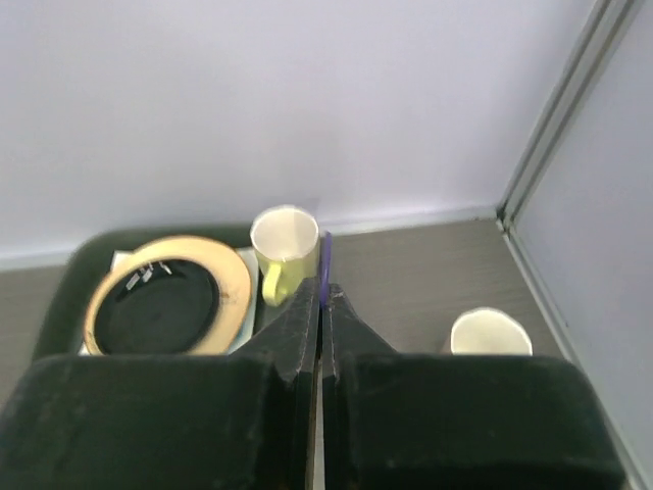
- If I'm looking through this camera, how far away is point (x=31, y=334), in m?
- 0.532 m.
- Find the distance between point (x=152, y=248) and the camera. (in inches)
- 21.1 in.
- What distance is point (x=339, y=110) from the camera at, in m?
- 0.503 m.
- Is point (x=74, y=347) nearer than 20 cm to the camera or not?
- No.
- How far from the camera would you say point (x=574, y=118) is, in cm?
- 51.6 cm.
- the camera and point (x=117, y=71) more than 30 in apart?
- No.
